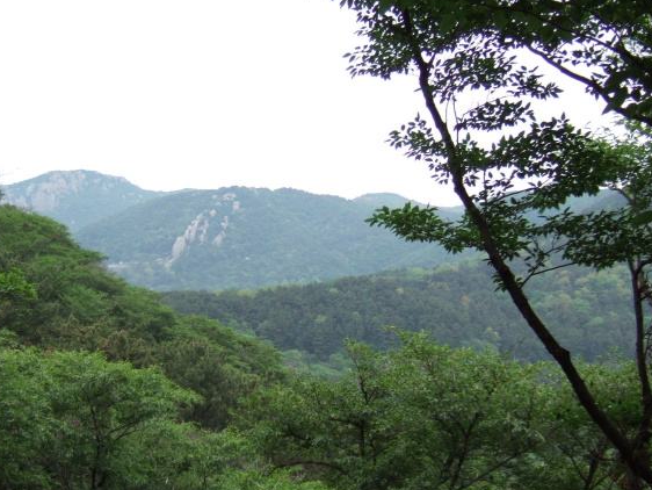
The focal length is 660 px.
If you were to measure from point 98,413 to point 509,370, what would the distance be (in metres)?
7.54

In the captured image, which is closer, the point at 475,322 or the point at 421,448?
the point at 421,448

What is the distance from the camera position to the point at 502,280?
13.2 ft

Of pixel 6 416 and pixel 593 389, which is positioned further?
pixel 6 416

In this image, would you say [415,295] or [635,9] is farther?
[415,295]

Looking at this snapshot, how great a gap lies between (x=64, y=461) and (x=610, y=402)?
9.88m

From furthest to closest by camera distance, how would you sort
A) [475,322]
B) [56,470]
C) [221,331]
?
[475,322], [221,331], [56,470]

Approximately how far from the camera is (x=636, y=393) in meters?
7.78

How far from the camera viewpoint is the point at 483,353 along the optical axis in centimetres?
1010

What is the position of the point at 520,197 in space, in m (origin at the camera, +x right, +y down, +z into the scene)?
(1.31, -0.30, 4.90)

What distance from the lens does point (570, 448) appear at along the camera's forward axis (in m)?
7.84

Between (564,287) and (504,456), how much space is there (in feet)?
242

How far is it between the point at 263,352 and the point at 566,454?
34.2m

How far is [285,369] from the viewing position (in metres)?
38.6

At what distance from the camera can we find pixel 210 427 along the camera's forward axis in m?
23.6

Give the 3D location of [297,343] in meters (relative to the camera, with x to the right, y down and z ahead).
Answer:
(-3.27, 10.88, 72.43)

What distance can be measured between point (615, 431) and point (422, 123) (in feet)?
7.35

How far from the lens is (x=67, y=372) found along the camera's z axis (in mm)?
12531

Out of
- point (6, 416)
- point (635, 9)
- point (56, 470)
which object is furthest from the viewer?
point (56, 470)

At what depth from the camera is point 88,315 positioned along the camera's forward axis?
29.7 m

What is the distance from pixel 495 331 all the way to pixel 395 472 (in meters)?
71.8

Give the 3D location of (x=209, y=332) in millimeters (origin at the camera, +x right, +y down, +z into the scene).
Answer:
(-7121, 5354, 39390)

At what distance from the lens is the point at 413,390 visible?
28.2 ft
